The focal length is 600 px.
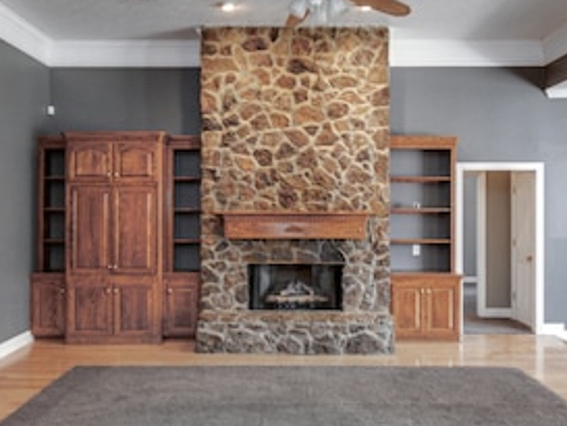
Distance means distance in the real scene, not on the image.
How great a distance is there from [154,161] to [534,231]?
4640 mm

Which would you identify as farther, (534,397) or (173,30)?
(173,30)

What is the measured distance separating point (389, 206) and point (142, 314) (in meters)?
3.06

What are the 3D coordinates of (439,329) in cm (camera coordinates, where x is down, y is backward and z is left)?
(135, -701, -180)

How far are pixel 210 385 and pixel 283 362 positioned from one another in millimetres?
1085

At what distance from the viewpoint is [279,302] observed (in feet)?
22.6

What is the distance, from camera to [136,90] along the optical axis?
7.36 metres

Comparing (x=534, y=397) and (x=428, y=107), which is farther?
(x=428, y=107)

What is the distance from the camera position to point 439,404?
470cm

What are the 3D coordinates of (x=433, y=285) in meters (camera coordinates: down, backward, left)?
(0.84, -7.00, -1.72)

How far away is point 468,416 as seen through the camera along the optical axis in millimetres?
4405

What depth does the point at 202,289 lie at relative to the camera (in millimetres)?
6732

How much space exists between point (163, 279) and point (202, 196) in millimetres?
1073

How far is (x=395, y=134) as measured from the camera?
24.4ft

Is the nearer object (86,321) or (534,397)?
(534,397)

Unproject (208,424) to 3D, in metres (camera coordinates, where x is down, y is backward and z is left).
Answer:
(1.48, -4.20, 0.52)

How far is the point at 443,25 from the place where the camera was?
6.63 metres

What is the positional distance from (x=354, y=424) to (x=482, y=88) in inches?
189

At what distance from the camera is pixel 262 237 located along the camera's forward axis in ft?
21.8

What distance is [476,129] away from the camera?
741cm

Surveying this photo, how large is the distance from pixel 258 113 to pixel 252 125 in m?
0.16
